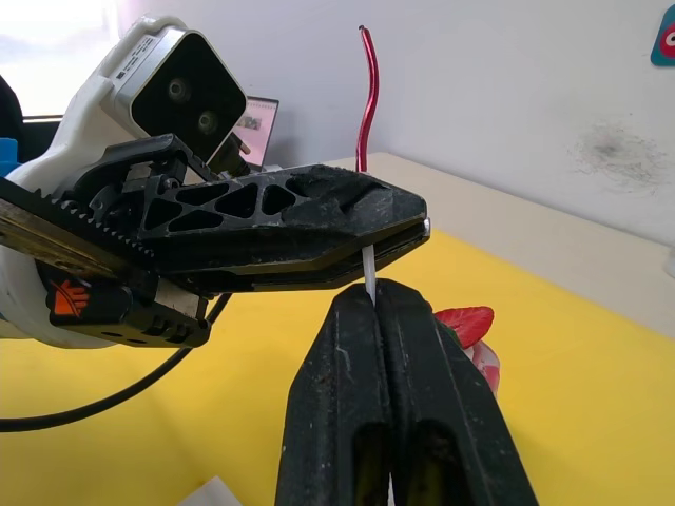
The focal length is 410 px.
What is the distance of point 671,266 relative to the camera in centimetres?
50.3

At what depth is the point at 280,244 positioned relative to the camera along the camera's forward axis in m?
0.099

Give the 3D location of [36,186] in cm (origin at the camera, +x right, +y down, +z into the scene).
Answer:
(-9.0, -1.9, 12.0)

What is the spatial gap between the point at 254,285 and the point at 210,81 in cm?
9.1

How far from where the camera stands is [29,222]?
86 mm

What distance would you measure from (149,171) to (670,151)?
67.5 centimetres

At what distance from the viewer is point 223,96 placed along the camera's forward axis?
6.61 inches

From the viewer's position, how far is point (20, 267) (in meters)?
0.114

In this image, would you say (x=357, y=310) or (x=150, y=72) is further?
(x=150, y=72)

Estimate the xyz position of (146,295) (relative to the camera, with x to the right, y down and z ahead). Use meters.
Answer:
(-0.052, 0.012, 0.110)

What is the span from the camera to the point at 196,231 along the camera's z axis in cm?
10.2

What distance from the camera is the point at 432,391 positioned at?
0.060 meters

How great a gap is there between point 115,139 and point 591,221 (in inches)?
27.19

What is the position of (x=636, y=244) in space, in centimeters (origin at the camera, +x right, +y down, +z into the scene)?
(42.4, -0.9, 57.7)

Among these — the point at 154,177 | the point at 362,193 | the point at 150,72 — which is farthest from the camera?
the point at 150,72

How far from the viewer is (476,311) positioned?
230mm

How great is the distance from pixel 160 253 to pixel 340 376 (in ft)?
0.236

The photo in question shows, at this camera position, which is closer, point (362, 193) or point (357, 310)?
point (357, 310)

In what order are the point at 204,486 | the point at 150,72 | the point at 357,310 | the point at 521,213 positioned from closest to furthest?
the point at 357,310, the point at 150,72, the point at 204,486, the point at 521,213

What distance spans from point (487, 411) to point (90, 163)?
140 mm

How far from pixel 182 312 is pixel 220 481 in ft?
0.478

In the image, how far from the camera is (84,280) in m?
0.109

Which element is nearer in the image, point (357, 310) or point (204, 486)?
point (357, 310)
